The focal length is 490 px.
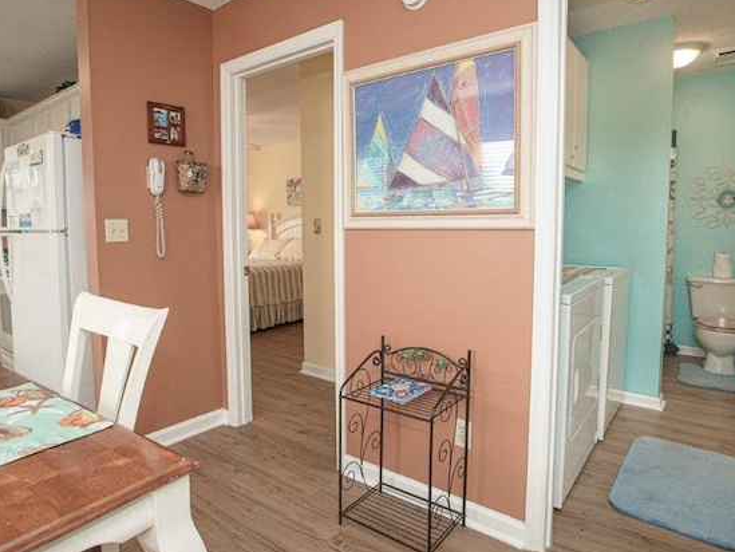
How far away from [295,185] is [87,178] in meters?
4.92

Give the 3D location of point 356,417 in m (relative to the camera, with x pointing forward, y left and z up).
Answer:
(2.30, 0.05, -0.66)

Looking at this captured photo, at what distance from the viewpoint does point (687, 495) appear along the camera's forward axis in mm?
2157

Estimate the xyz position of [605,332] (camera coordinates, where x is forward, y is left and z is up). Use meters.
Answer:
(2.60, -1.25, -0.30)

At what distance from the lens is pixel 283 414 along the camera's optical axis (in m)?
3.10

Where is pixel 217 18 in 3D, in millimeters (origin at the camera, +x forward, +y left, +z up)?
(2771, 844, 1447)

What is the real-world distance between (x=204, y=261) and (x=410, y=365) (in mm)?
1415

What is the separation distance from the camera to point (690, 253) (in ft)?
13.9

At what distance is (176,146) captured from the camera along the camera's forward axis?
2.63m

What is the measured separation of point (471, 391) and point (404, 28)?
147cm

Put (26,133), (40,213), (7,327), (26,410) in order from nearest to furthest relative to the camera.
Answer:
(26,410) → (40,213) → (7,327) → (26,133)

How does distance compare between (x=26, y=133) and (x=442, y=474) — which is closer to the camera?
(x=442, y=474)

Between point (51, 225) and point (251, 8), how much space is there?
1.50 metres

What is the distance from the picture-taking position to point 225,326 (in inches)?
113

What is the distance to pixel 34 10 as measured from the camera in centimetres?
279

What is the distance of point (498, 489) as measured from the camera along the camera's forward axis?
74.2 inches

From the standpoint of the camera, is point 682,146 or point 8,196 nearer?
point 8,196

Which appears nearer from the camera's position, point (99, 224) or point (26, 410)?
point (26, 410)

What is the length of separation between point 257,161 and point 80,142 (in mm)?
5516

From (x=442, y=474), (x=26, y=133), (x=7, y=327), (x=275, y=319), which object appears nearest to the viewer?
(x=442, y=474)

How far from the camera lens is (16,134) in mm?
4291

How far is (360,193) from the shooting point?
7.12 ft

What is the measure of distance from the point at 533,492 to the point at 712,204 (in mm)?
3498
